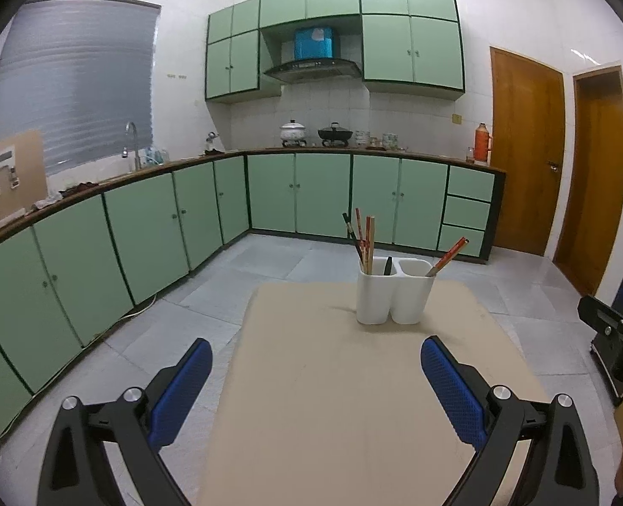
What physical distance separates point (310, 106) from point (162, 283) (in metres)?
2.075

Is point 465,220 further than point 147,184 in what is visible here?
Yes

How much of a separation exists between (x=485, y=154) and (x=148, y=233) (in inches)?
97.14

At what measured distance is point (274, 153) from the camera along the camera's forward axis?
2066 millimetres

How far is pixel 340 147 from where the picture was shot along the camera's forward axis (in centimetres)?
195.8

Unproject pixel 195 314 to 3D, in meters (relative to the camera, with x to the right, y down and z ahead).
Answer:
(-0.654, 0.343, 1.336)

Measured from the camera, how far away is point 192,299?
1.477m

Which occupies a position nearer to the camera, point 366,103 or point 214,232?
point 214,232

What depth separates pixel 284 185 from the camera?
7.079 ft

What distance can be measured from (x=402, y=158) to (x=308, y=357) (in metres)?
1.717

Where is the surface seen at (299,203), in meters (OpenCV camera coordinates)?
(-0.105, -0.417, 2.184)

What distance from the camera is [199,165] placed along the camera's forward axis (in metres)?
1.646

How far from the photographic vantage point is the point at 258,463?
25.3cm

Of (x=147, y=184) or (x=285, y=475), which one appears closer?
(x=285, y=475)

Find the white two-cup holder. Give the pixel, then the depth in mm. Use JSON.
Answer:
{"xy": [395, 291], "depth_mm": 486}

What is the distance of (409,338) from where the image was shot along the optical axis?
1.554 ft

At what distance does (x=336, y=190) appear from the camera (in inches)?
79.93

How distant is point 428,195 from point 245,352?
1.783 meters
